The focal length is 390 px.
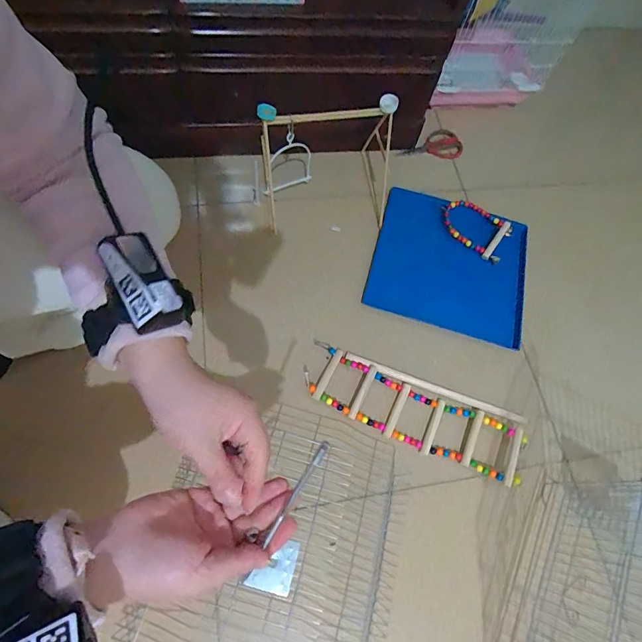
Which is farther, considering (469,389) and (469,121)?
(469,121)

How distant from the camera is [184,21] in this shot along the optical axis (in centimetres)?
60.6

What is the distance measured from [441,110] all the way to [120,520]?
1079mm

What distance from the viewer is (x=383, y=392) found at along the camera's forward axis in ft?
2.22

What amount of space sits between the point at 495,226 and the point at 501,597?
26.29 inches

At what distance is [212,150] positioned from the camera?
0.81 m

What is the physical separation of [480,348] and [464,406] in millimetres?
113

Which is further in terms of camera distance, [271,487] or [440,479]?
[440,479]

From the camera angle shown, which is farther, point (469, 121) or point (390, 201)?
point (469, 121)

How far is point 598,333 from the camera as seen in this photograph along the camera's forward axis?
3.556 ft

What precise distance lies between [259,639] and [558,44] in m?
1.23

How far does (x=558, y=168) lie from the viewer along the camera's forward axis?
110.8 cm

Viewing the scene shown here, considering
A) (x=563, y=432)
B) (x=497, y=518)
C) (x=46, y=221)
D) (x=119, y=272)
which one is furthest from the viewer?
(x=563, y=432)

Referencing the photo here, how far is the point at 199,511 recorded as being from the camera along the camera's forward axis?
312 mm

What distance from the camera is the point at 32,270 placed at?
37.5 centimetres

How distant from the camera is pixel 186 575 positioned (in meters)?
0.26

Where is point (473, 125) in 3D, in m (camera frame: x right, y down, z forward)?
(0.412, -0.528, 1.058)

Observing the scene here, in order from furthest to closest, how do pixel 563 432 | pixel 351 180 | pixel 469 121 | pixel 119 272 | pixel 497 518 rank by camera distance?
1. pixel 469 121
2. pixel 351 180
3. pixel 563 432
4. pixel 497 518
5. pixel 119 272

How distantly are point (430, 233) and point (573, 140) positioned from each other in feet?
1.88

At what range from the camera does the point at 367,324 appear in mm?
725

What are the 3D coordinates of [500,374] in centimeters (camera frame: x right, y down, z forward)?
(32.7, 9.7, 71.3)

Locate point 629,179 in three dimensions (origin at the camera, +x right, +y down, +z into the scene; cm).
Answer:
(77.4, -35.5, 98.1)

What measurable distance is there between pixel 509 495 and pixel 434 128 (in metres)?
0.85
